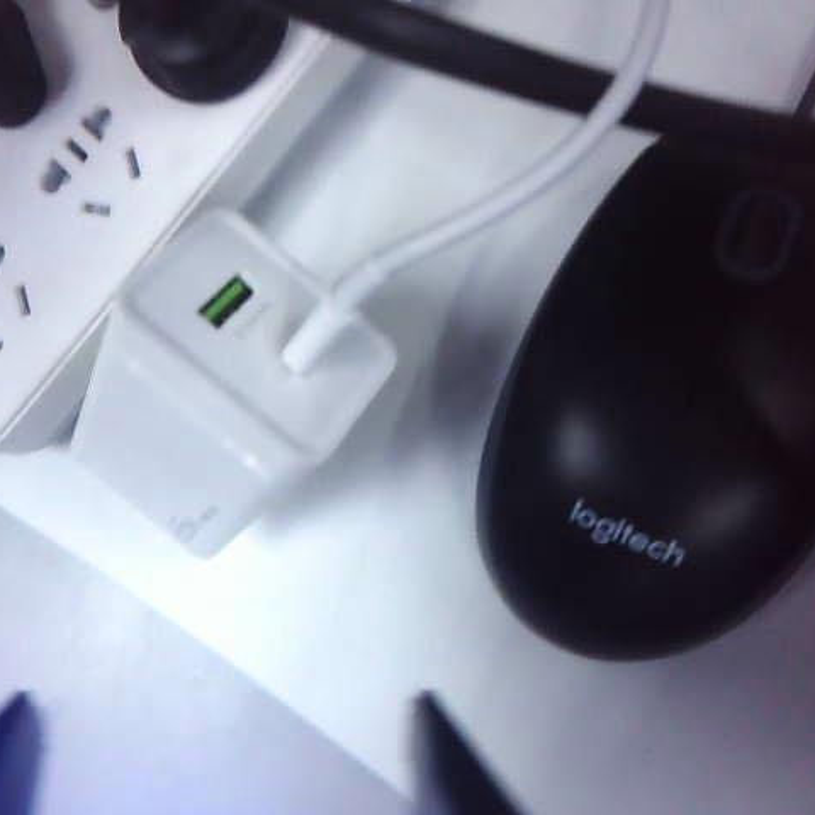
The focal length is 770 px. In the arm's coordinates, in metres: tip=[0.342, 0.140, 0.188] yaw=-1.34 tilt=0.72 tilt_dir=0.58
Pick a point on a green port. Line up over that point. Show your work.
Green port: at (233, 292)
Where the gripper would land: (381, 602)
Gap right in the image ≈ -0.013 m
Gap up in the image ≈ 0.062 m
Image right, in the arm's axes = (cos(yaw), sin(yaw)) = (cos(-1.34), sin(-1.34)) = (0.229, -0.973)
Image up, in the arm's axes = (-sin(yaw), cos(yaw)) = (0.973, 0.229)
Move = gap right × image right + gap up × image up = -0.013 × (0.229, -0.973) + 0.062 × (0.973, 0.229) = (0.057, 0.027) m
Goal = tip + move = (0.342, 0.140) + (0.057, 0.027) = (0.399, 0.167) m
Distance to move = √(0.057² + 0.027²) = 0.063 m
Lined up before moving (within 0.02 m)? 0.063 ≥ 0.02, so no
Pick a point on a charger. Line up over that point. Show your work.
Charger: at (199, 425)
Where the gripper would land: (381, 602)
Gap right in the image ≈ -0.018 m
Gap up in the image ≈ 0.038 m
Image right, in the arm's axes = (cos(yaw), sin(yaw)) = (cos(-1.34), sin(-1.34)) = (0.229, -0.973)
Image up, in the arm's axes = (-sin(yaw), cos(yaw)) = (0.973, 0.229)
Move = gap right × image right + gap up × image up = -0.018 × (0.229, -0.973) + 0.038 × (0.973, 0.229) = (0.033, 0.026) m
Goal = tip + move = (0.342, 0.140) + (0.033, 0.026) = (0.375, 0.166) m
Distance to move = √(0.033² + 0.026²) = 0.042 m
Lined up before moving (within 0.02 m)? 0.042 ≥ 0.02, so no
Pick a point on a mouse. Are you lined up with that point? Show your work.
Mouse: at (656, 484)
Where the gripper would land: (381, 602)
Gap right in the image ≈ 0.057 m
Gap up in the image ≈ 0.030 m
Image right, in the arm's axes = (cos(yaw), sin(yaw)) = (cos(-1.34), sin(-1.34)) = (0.229, -0.973)
Image up, in the arm's axes = (-sin(yaw), cos(yaw)) = (0.973, 0.229)
Move = gap right × image right + gap up × image up = 0.057 × (0.229, -0.973) + 0.030 × (0.973, 0.229) = (0.042, -0.049) m
Goal = tip + move = (0.342, 0.140) + (0.042, -0.049) = (0.384, 0.091) m
Distance to move = √(0.042² + (-0.049)²) = 0.065 m
Lined up (within 0.02 m)? 0.065 ≥ 0.02, so no
